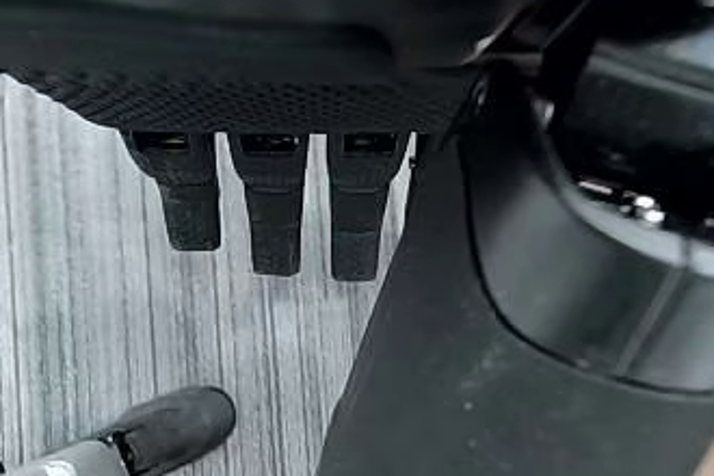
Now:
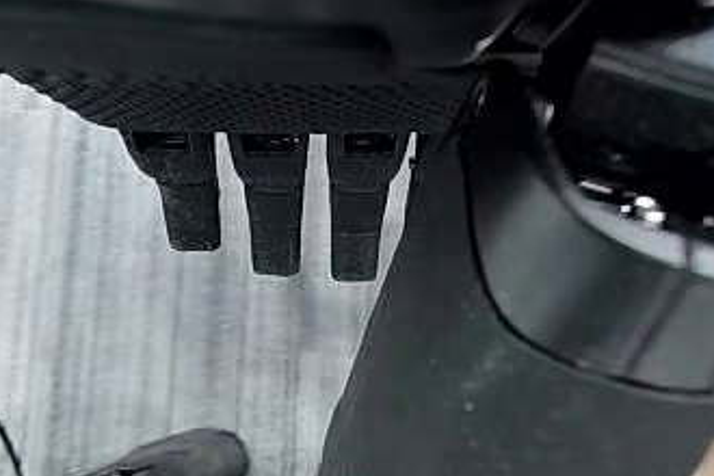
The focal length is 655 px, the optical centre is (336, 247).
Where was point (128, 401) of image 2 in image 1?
[114, 368]
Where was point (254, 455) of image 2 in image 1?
[242, 405]
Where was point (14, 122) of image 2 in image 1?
out of view
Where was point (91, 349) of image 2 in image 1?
[71, 323]
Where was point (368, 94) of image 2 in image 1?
on the gripper
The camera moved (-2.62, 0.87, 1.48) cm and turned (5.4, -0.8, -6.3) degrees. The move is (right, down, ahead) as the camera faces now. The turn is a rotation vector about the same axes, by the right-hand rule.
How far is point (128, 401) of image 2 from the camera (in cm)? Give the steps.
Match in image 1: (114, 368)
Lens distortion: small
Without the rotation = (114, 368) rotated by (-5.4, 0.8, 6.3) degrees = (104, 407)
Disparity in x = 104 - 128 = -24 px
Pixels from centre = 104 - 336 = -232 px
Depth = (focal length * move right - pixels from centre * move ahead) / disparity = (655 * (-2.62) - (-232) * 1.48) / (-24) = (-1716.1 - (-343.36)) / (-24) = -1372.74 / (-24) = 57.2 cm
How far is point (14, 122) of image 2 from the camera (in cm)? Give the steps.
Match in image 1: out of view, so can't triangulate
Depth ~ 58.7 cm
